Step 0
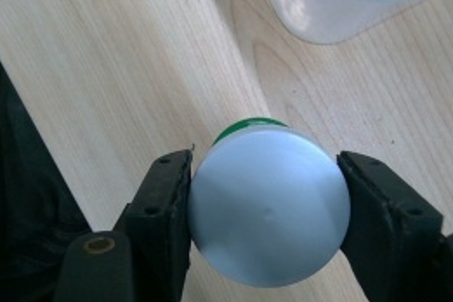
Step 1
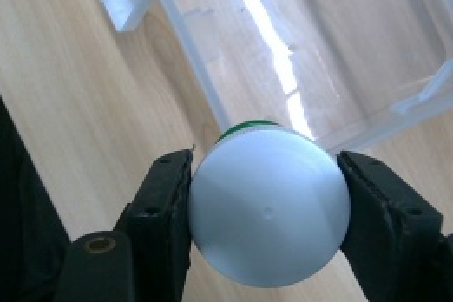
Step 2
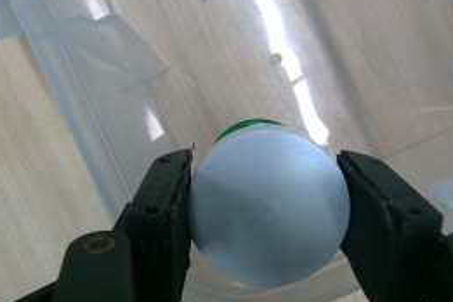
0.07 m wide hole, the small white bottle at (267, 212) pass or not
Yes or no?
Yes.
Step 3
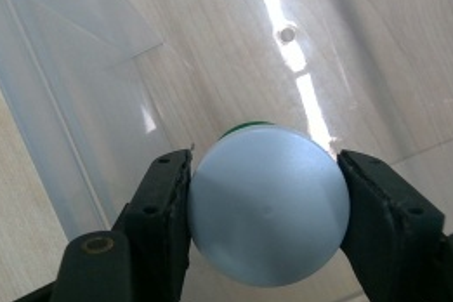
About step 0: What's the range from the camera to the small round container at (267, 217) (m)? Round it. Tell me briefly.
Looks like 0.08 m.
